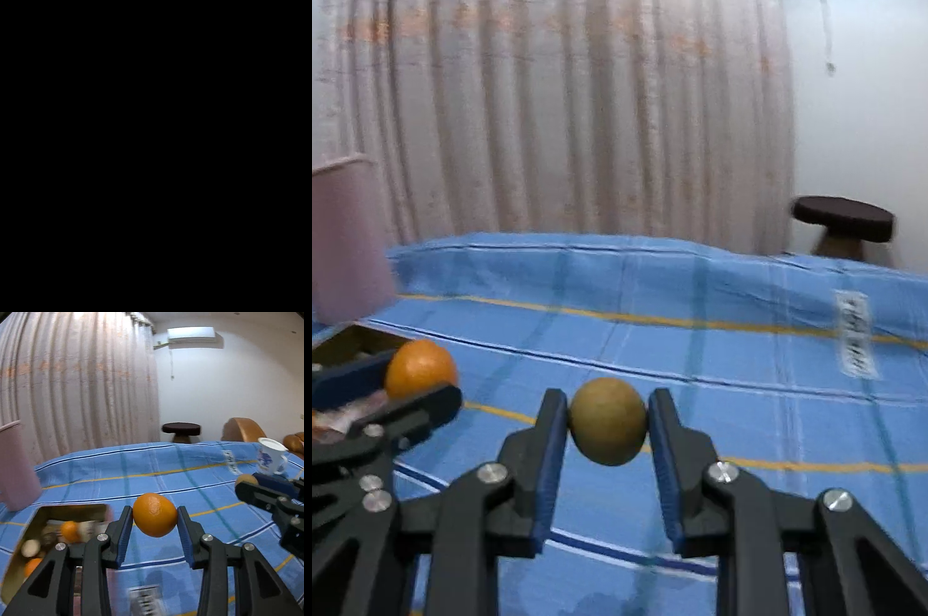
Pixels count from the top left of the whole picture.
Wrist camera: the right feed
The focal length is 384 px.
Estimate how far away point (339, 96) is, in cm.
72.5
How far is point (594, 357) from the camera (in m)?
0.334
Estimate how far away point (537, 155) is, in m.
1.252
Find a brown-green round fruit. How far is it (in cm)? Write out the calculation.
Pixel: (608, 420)
Edge pixels: (607, 377), (607, 466)
Span in pixels = 466 - 377 = 89 px
True span ≈ 2.8 cm
Depth = focal length · true span / span in pixels = 384 · 2.8 / 89 = 12.1 cm
